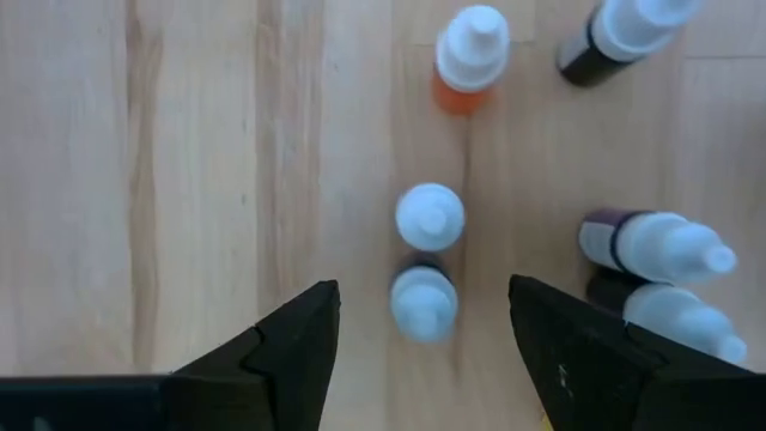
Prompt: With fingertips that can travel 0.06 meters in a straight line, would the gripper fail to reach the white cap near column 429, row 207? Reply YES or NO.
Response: NO

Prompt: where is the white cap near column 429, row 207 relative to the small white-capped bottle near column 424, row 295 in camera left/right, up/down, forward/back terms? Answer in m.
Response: right by 0.001 meters, then up by 0.021 meters, then back by 0.001 meters

